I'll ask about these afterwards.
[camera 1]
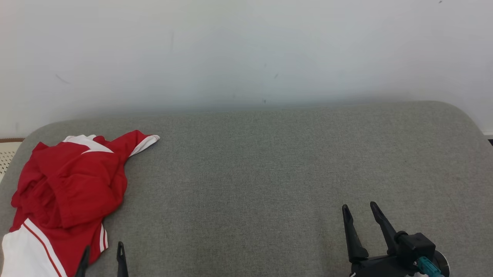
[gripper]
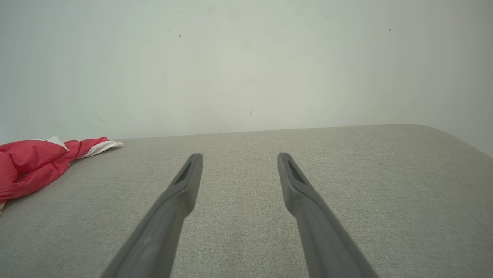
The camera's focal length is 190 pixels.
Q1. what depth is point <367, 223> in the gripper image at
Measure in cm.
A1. 20.4 centimetres

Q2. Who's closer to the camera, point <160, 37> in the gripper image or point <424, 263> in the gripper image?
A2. point <424, 263> in the gripper image

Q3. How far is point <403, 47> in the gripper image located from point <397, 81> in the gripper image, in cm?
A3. 8.7 centimetres

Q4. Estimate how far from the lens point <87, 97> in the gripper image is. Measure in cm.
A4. 65.6 centimetres

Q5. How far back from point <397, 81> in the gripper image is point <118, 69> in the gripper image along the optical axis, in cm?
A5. 8.0 centimetres

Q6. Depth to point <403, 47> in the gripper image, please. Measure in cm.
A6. 48.4 centimetres

